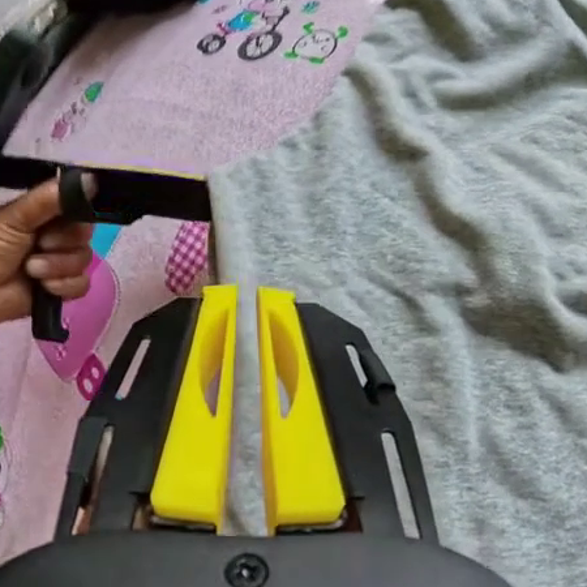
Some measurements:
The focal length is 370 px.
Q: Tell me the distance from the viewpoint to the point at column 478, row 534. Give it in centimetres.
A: 18.3
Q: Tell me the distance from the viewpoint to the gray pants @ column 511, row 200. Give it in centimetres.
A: 22.8
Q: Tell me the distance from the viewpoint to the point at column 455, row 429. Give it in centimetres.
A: 20.9
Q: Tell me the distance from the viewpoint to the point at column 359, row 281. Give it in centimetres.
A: 25.8
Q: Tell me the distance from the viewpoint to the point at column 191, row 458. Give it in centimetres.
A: 6.5
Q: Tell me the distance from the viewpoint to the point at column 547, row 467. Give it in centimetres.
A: 18.3
